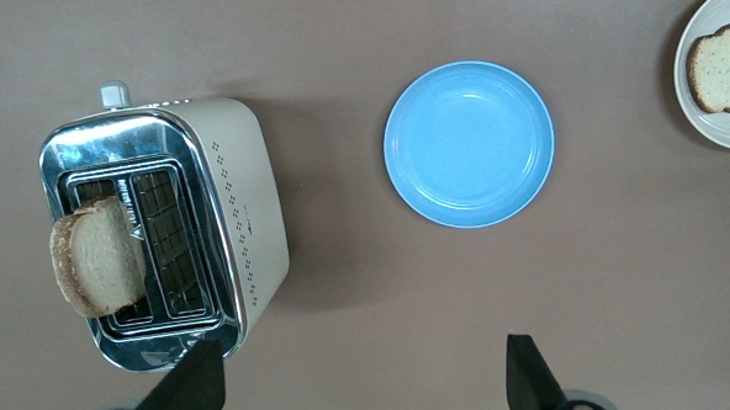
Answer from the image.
Would you say the blue plate at x=470, y=129 is left or right of the gripper?

Right

Would you say the toaster at x=185, y=163 is left or right of the gripper?

Left

Please estimate how far the blue plate at x=470, y=129 lies ahead of the gripper tips along its pointing axis. Report lengths in m.

0.417 metres

